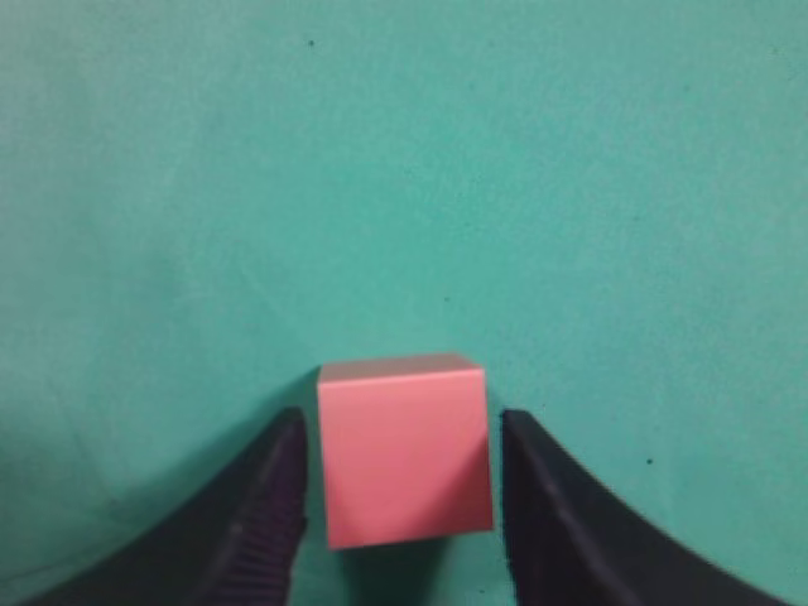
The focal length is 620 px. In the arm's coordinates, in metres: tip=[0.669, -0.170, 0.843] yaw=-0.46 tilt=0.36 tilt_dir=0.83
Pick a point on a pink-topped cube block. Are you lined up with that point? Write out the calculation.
Pink-topped cube block: at (404, 448)
Going straight down, the gripper lands at: (400, 410)
Offset right in the image: about 0.000 m
Offset up in the image: about -0.006 m
Image right, in the arm's axes = (cos(yaw), sin(yaw)) = (cos(-0.46), sin(-0.46)) = (0.896, -0.444)
Image up, in the arm's axes = (-sin(yaw), cos(yaw)) = (0.444, 0.896)
Move = offset right * image right + offset up * image up = 0.000 * (0.896, -0.444) + (-0.006) * (0.444, 0.896) = (-0.003, -0.005) m
New position = tip + move = (0.669, -0.170) + (-0.003, -0.005) = (0.666, -0.175) m
Distance to move = sqrt((-0.003)^2 + (-0.005)^2) = 0.006 m
Lined up (within 0.02 m)? 0.006 < 0.02, so yes
